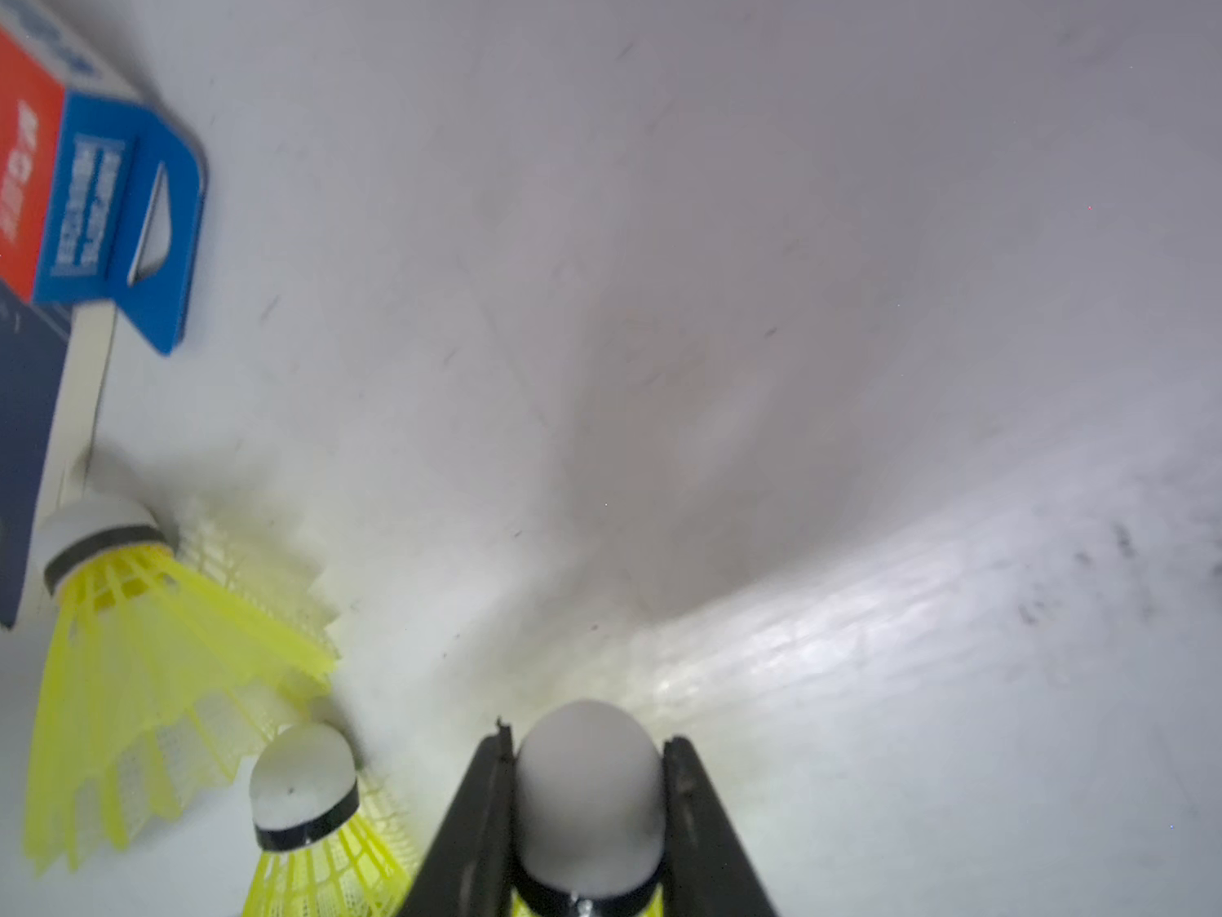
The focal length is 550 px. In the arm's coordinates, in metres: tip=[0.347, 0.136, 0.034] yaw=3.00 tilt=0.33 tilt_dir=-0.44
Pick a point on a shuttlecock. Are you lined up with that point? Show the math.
Shuttlecock: at (588, 815)
Going straight down, the gripper lands at: (623, 648)
Error right in the image ≈ 0.006 m, after correcting for the viewing angle (in raw pixels, the point is left of the landing spot)
Error up in the image ≈ 0.012 m, after correcting for the viewing angle (in raw pixels, the point is below the landing spot)
Image right, in the arm's axes = (cos(yaw), sin(yaw)) = (cos(3.00), sin(3.00)) = (-0.990, 0.141)
Image up, in the arm's axes = (-sin(yaw), cos(yaw)) = (-0.141, -0.990)
Move = error right * image right + error up * image up = 0.006 * (-0.990, 0.141) + 0.012 * (-0.141, -0.990) = (-0.008, -0.011) m
New position = tip + move = (0.347, 0.136) + (-0.008, -0.011) = (0.339, 0.125) m
Length of the move = sqrt((-0.008)^2 + (-0.011)^2) = 0.014 m
Lined up (within 0.02 m)? 0.014 < 0.02, so yes
